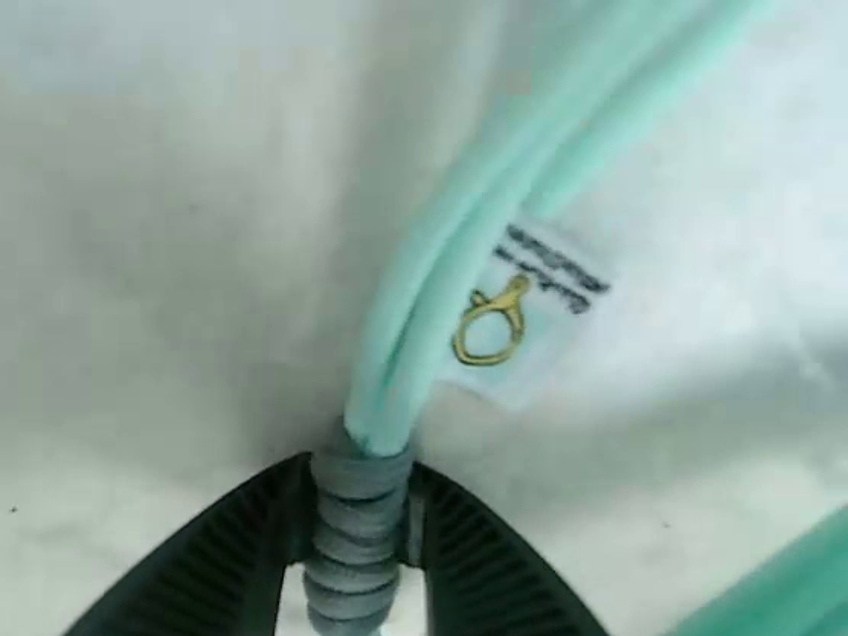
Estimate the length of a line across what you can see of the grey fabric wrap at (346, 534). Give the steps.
Real size ≈ 1.5 cm
Edge pixels: (315, 531), (397, 540)
Size in the image = sqrt((397 - 315)^2 + (540 - 531)^2) = 82 px
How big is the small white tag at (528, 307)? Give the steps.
Real size ≈ 3.1 cm
Edge pixels: (479, 393), (568, 241)
Size in the image = sqrt((568 - 479)^2 + (393 - 241)^2) = 176 px
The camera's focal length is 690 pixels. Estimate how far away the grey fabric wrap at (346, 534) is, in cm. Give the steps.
Distance from the camera = focal length * real size / size in the image = 690 * 1.5 / 82 = 12.6 cm
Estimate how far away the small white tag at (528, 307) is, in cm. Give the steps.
Distance from the camera = focal length * real size / size in the image = 690 * 3.1 / 176 = 12.2 cm
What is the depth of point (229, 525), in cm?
10.8
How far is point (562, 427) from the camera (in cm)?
13.0
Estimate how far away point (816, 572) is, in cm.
14.0
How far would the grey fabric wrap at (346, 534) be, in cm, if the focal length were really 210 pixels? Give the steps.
Distance from the camera = focal length * real size / size in the image = 210 * 1.5 / 82 = 3.8 cm
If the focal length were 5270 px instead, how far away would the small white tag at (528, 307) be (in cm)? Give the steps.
Distance from the camera = focal length * real size / size in the image = 5270 * 3.1 / 176 = 92.8 cm
